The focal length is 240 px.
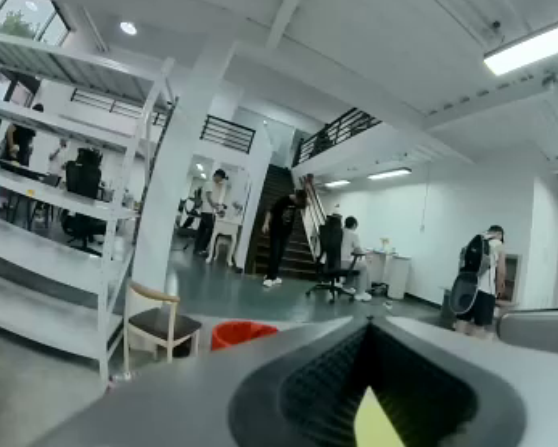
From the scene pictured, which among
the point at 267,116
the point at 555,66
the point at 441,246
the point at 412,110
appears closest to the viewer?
the point at 555,66

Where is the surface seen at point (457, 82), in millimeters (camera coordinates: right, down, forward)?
(1556, -1327, 1583)

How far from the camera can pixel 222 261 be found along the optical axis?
14.140 feet

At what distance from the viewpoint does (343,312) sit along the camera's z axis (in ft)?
8.71

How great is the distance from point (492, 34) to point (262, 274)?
4058mm

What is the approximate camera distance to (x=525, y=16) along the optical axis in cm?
66.8

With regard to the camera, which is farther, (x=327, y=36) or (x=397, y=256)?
(x=397, y=256)

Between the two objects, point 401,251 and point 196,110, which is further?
point 401,251

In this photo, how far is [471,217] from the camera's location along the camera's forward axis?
2.56 metres

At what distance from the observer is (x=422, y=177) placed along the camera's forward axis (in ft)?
11.65

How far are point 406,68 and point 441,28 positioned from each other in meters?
0.58

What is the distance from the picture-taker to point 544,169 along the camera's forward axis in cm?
185.6

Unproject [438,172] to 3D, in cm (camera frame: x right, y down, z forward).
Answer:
(251.1, -81.2, 324.2)

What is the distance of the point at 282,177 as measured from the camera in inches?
193.63

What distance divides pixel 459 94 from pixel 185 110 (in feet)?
8.12

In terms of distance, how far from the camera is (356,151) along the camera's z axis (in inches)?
147.27

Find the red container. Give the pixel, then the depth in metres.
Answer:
[242, 335], 0.686 metres

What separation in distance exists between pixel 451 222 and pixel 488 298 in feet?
4.79
